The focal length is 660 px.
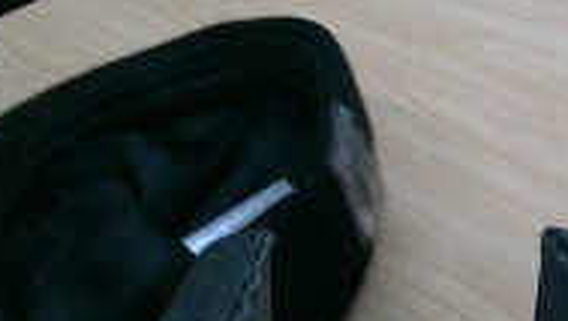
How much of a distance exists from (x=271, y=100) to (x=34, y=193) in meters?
0.107

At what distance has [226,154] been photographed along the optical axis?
0.286 meters

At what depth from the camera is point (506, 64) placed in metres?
0.355

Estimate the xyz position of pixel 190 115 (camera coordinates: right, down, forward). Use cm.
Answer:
(-4.1, -2.0, 30.8)

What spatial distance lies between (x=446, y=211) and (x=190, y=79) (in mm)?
130

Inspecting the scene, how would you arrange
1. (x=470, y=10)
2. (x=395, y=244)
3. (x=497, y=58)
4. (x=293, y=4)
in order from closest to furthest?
(x=395, y=244) < (x=497, y=58) < (x=470, y=10) < (x=293, y=4)

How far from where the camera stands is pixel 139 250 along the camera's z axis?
0.232 m

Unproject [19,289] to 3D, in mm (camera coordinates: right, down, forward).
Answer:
(-98, 49, 249)

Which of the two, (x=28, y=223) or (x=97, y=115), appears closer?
(x=28, y=223)

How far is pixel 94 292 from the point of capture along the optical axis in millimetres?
231

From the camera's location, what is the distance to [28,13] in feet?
1.645

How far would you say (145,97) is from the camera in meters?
0.309

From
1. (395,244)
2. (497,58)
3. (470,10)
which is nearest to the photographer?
(395,244)

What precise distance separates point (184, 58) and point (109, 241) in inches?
4.13

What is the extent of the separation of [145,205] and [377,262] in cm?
9.3

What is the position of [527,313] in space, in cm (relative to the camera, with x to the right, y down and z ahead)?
(8.8, 5.5, 22.4)

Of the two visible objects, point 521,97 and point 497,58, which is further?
point 497,58

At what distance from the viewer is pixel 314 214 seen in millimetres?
182

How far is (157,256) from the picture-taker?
227 mm

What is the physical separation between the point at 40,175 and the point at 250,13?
0.208 m

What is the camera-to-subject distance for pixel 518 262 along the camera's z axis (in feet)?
0.800

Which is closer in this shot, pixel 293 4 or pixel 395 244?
pixel 395 244

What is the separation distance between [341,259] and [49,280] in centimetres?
11.7
